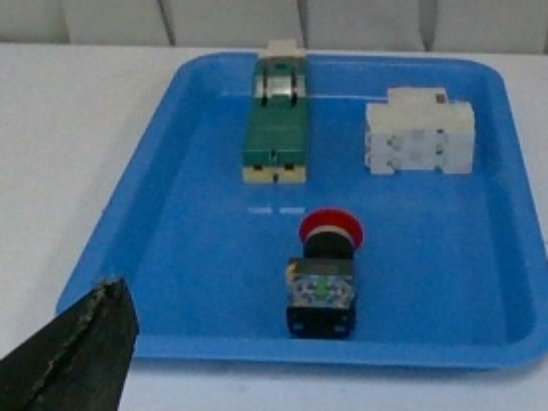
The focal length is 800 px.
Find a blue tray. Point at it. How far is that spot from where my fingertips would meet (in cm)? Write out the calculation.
Where the fingertips would meet: pixel (439, 291), depth ≈ 10.2 cm
Blue tray: pixel (457, 292), depth ≈ 47.2 cm
Ahead = object depth − fingertip depth = 47.2 − 10.2 = 37.0 cm
Right of the fingertips ≈ 4.3 cm
Down from the fingertips ≈ 7.9 cm
Total distance = √(ahead² + right² + down²) = √(37.0² + 4.3² + 7.9²) = 38.1 cm
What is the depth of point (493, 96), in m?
0.63
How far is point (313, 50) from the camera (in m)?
0.72
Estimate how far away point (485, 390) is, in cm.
40.9
